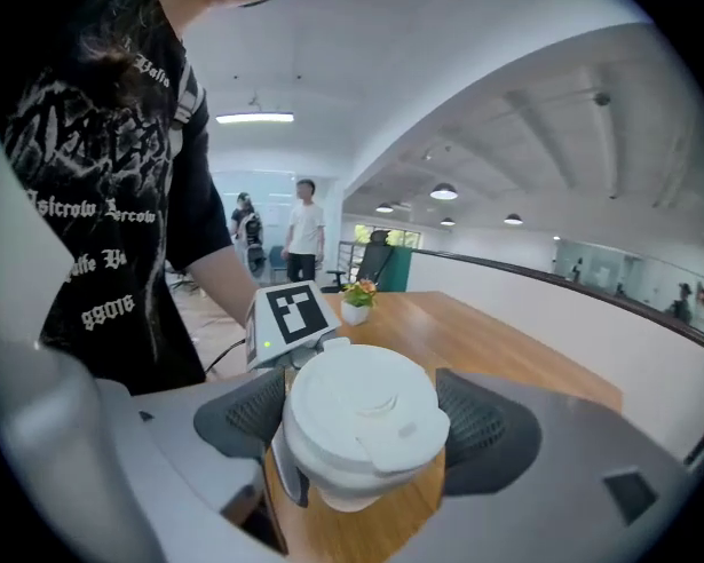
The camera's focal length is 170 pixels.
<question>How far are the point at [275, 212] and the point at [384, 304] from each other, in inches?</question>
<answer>144.2 in.</answer>
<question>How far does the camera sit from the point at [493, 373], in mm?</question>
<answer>323 mm.</answer>
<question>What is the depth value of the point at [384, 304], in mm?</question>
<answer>725 mm.</answer>
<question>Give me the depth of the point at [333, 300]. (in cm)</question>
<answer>73.4 cm.</answer>
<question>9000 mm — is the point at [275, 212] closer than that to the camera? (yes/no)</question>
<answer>Yes.</answer>
